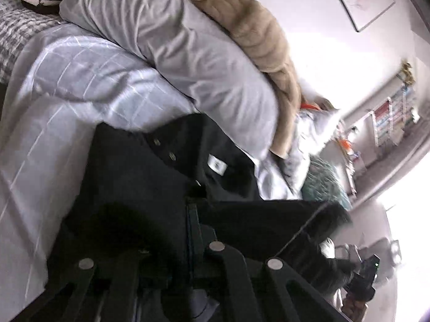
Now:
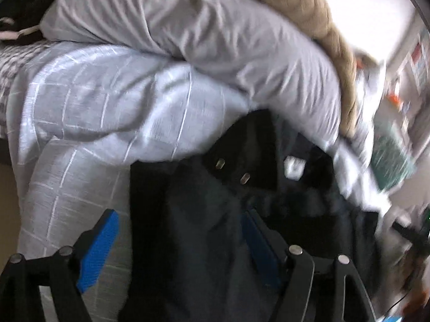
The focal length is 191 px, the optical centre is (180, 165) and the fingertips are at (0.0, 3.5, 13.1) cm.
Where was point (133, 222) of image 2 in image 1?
[89, 161]
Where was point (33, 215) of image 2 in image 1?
[20, 138]
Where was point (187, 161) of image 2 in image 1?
[135, 134]
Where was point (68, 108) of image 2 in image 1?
[65, 76]
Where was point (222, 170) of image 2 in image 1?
[158, 147]
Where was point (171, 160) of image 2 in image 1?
[125, 130]
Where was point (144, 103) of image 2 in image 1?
[117, 87]
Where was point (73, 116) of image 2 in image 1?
[66, 82]
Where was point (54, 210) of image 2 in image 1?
[38, 138]
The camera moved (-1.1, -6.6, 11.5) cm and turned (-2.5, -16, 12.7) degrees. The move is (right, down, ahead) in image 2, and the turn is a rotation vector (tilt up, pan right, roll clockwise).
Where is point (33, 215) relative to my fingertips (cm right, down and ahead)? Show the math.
In image 1: (20, 138)
Lens distortion: too large to triangulate
Depth by eye: about 16.8 cm
Right of the camera: about -17.3 cm
Down from the camera: about 5.9 cm
From the fingertips = (right, down, depth) - fingertips = (-17.3, 5.9, 16.8) - (0.0, 3.5, 13.1) = (-17.3, 2.4, 3.7) cm
Is that point where the fingertips would close? no
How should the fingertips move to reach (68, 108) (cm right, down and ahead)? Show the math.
In image 1: (65, 76)
Lens distortion: too large to triangulate
Depth by eye: about 25.1 cm
Right of the camera: about -17.5 cm
Down from the camera: about -8.9 cm
From the fingertips = (right, down, depth) - fingertips = (-17.5, -8.9, 25.1) - (0.0, 3.5, 13.1) = (-17.5, -12.4, 12.0) cm
Is that point where the fingertips would close? no
